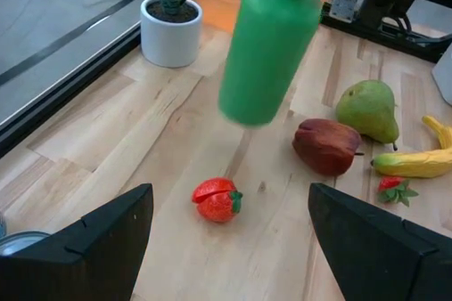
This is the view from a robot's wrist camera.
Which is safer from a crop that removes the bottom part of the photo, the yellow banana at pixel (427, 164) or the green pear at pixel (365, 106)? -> The green pear
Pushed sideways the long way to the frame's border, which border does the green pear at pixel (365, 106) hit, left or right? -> Left
